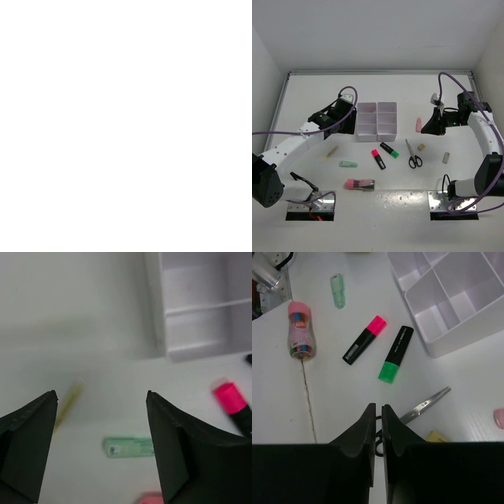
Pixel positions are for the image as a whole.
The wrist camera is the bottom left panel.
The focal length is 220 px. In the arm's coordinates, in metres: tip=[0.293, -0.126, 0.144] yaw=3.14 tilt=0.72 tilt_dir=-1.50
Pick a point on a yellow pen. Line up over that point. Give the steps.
Yellow pen: at (70, 402)
Going straight down, the gripper lands at: (111, 366)
Offset right in the image: about -0.056 m
Offset up in the image: about -0.048 m
Image right, in the arm's axes = (cos(yaw), sin(yaw)) = (cos(3.14), sin(3.14)) = (-1.000, 0.002)
Image up, in the arm's axes = (-sin(yaw), cos(yaw)) = (-0.002, -1.000)
Move = offset right * image right + offset up * image up = -0.056 * (-1.000, 0.002) + (-0.048) * (-0.002, -1.000) = (0.056, 0.048) m
Goal = tip + move = (0.293, -0.126) + (0.056, 0.048) = (0.349, -0.078) m
Length of the move = sqrt(0.056^2 + 0.048^2) = 0.074 m
Lined up before moving (within 0.02 m)? 0.074 >= 0.02, so no
